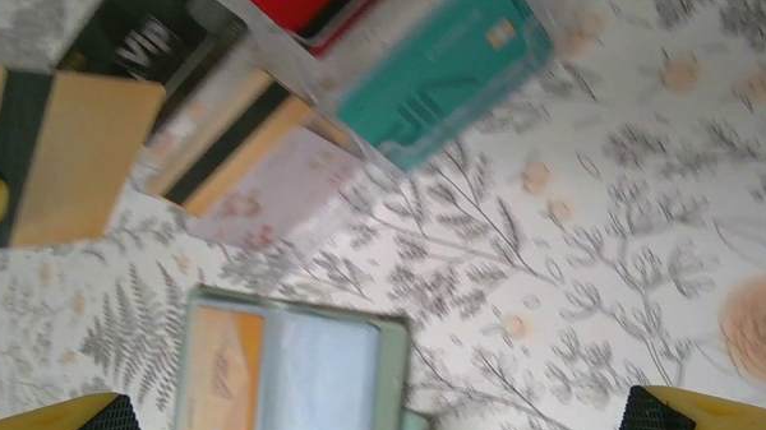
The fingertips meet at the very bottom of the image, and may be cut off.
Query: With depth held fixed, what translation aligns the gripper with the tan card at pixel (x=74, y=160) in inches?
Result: 4.2 in left, 0.7 in up.
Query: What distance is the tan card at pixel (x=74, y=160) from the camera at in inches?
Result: 6.9 in.
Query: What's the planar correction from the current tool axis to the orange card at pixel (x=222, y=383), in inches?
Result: 3.5 in left, 5.4 in down.
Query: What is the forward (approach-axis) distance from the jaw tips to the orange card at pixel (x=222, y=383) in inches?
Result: 6.2 in.
